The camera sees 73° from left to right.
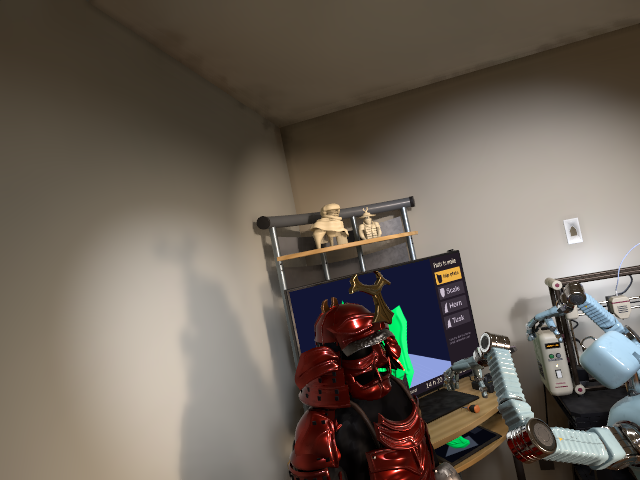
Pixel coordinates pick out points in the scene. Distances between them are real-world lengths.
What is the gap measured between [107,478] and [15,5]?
1100 millimetres

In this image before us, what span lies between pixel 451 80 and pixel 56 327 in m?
2.271

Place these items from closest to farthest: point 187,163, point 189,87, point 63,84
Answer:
point 63,84 → point 187,163 → point 189,87

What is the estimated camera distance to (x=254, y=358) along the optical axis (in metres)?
1.775

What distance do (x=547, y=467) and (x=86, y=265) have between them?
2.469 meters

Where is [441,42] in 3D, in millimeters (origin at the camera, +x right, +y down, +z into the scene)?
(549, -893, 1964)

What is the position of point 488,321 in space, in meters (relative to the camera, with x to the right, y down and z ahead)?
(0.934, 0.452, 2.408)

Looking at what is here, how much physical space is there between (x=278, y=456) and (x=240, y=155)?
52.68 inches

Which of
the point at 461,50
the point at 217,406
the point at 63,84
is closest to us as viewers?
the point at 63,84

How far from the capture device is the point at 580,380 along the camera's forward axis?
6.358 ft

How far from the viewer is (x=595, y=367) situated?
1.353 m

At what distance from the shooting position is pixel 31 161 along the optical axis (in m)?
0.957

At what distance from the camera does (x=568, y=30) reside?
2111 millimetres

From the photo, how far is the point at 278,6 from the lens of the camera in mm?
1445

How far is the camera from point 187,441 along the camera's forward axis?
1269 mm

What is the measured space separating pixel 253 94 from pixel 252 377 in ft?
4.335

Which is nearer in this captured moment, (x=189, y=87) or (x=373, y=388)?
(x=373, y=388)

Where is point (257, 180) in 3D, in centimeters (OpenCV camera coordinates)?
(-31.6, -30.1, 219.4)

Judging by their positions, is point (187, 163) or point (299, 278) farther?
point (299, 278)

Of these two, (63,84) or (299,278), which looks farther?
(299,278)

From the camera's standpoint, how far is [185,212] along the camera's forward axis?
1.504 metres

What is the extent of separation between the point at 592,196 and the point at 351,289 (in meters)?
1.870

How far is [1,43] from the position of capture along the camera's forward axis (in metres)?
0.944
